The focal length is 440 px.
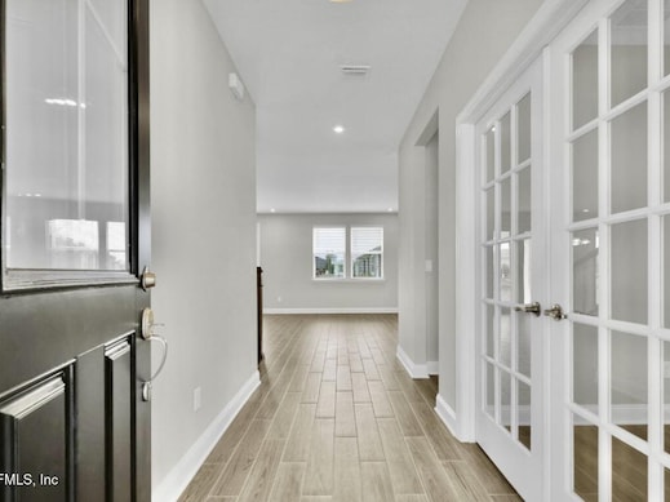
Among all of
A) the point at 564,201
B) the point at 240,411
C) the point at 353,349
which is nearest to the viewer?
the point at 564,201

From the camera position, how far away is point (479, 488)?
2038 mm

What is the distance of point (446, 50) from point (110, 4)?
7.94 feet

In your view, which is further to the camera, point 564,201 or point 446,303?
point 446,303

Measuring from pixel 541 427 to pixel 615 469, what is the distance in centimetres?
41

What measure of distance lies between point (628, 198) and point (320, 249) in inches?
383

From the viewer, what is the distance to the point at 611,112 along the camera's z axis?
1.33 metres

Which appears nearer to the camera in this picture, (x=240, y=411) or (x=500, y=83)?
(x=500, y=83)

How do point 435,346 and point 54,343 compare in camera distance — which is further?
point 435,346

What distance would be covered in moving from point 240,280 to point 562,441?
2.48 m

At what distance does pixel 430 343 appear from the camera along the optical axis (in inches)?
173

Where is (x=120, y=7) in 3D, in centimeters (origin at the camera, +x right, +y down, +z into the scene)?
(-50, -57, 104)

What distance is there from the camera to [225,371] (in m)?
2.90

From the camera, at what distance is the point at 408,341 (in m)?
4.62

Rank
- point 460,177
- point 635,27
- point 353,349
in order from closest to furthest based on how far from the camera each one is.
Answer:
point 635,27
point 460,177
point 353,349

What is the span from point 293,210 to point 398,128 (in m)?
6.14

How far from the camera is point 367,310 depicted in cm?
1084

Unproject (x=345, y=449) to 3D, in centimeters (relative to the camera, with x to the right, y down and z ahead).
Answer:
(6, 113, 250)

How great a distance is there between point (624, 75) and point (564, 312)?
2.65 feet

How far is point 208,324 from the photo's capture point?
8.38ft

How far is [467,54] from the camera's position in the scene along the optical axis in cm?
249

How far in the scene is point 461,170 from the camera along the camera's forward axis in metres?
2.62

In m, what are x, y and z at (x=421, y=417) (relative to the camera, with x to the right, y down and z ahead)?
(0.61, 1.17, 3.08)
